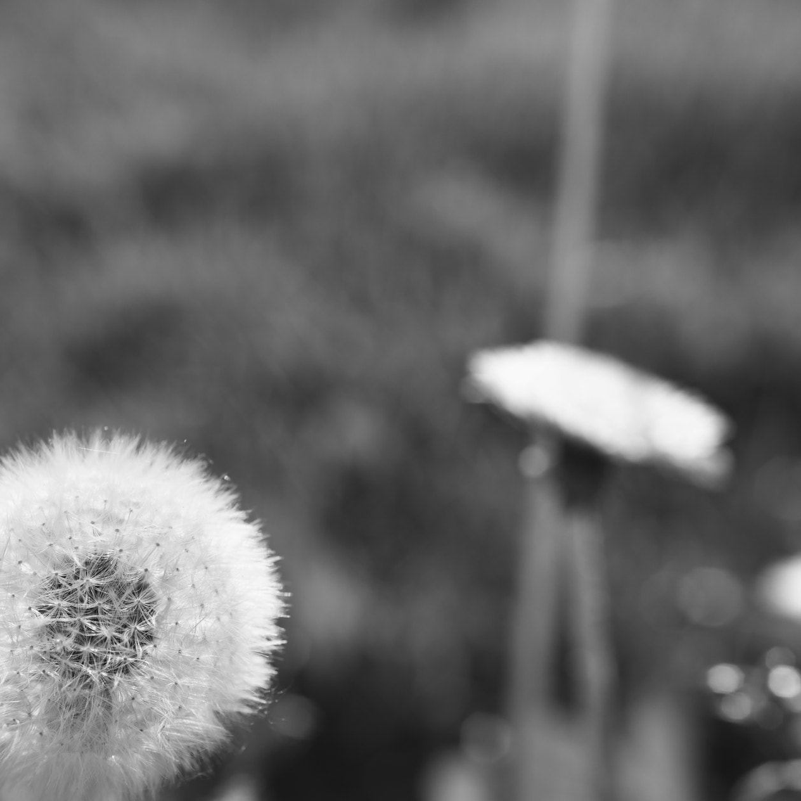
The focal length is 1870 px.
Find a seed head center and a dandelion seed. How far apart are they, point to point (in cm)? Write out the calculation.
Seed head center: at (97, 620), depth ≈ 22.4 cm
Dandelion seed: at (92, 616), depth ≈ 22.4 cm
Difference in the image plane ≈ 0.1 cm
Depth difference = 22.4 − 22.4 = 0.0 cm
Total distance = √(difference in the image plane² + depth difference²) = √(0.1² + 0.0²) = 0.1 cm
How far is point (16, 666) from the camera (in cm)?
22.1
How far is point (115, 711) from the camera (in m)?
0.219
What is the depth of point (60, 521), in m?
0.223
